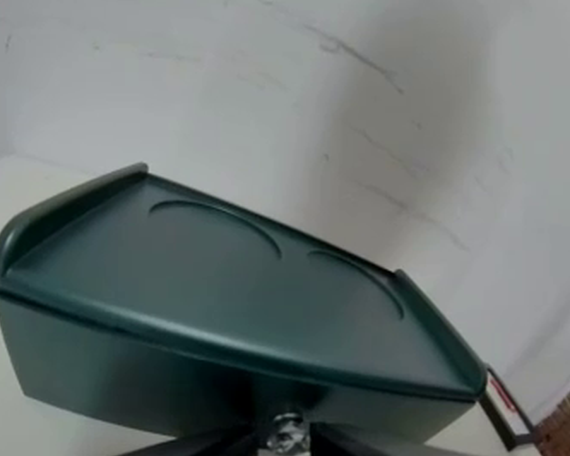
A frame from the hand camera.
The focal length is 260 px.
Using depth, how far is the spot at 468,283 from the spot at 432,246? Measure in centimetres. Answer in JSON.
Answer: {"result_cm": 17.5}
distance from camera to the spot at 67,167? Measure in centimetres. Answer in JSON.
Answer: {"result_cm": 31.7}
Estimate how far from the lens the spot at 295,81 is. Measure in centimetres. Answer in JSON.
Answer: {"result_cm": 34.0}
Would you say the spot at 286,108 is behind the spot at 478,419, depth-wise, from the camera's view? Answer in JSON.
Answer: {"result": true}
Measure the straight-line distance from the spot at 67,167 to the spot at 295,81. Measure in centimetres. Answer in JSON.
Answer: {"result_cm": 33.3}
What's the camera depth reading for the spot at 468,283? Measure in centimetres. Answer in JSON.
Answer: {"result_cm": 52.2}
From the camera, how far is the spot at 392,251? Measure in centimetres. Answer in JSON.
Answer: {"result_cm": 45.7}
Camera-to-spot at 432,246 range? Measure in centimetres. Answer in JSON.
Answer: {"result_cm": 46.6}
